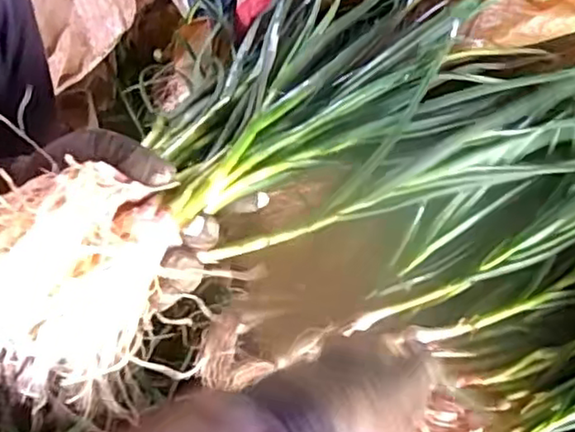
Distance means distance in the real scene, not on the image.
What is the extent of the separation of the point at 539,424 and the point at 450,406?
6.4 centimetres

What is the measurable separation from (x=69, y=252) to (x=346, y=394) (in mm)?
174

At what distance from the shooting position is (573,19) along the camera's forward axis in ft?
1.94

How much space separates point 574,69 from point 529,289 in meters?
0.20

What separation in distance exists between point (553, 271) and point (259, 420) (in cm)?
30.8

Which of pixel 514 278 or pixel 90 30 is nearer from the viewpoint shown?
pixel 514 278

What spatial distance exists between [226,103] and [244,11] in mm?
223

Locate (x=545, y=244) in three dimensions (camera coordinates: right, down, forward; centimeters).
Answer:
(21.2, 2.2, 54.1)

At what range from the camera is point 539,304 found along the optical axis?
0.54 metres

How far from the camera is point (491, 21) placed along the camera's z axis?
601mm

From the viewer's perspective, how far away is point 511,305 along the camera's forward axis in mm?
535

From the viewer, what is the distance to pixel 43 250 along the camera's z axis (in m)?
0.32

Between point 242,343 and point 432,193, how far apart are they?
0.719 ft

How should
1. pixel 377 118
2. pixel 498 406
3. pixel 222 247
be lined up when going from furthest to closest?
pixel 498 406, pixel 377 118, pixel 222 247

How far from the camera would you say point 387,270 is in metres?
0.55

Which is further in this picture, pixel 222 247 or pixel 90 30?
pixel 90 30

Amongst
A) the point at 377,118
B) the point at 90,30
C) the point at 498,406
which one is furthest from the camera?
the point at 90,30

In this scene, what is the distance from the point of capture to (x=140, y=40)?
813 millimetres

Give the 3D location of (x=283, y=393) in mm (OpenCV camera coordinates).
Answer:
(-2, 98, 377)

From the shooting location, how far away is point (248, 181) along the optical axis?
414 mm

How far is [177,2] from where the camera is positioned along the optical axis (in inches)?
29.09

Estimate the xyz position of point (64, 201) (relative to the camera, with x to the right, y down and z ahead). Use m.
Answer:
(-0.111, -0.008, 0.325)
